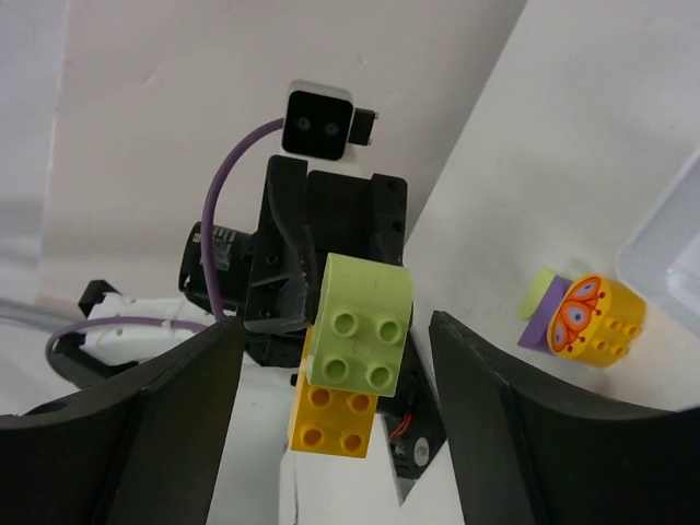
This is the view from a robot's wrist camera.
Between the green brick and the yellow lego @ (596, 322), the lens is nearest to the green brick.
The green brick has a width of 0.031 metres.
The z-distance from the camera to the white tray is 0.266 metres.
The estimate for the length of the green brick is 0.046 metres.
